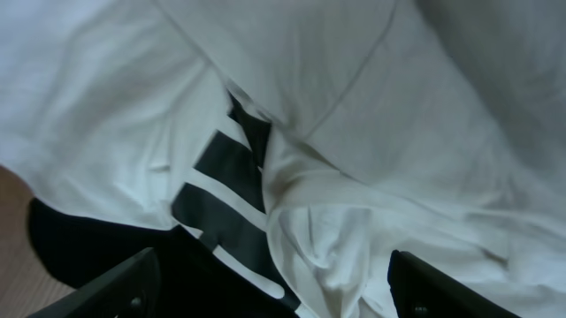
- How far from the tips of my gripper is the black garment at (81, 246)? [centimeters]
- I'd put it at 13.3 centimeters.
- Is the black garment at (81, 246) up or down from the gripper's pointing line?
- The gripper should go down.
